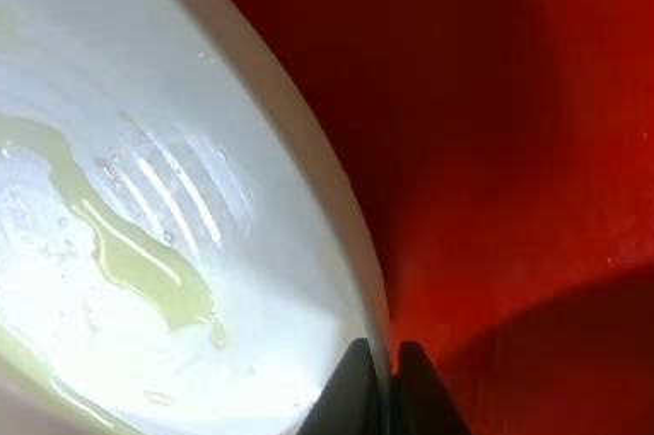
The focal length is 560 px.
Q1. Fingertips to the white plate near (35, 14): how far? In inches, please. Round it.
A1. Roughly 4 inches

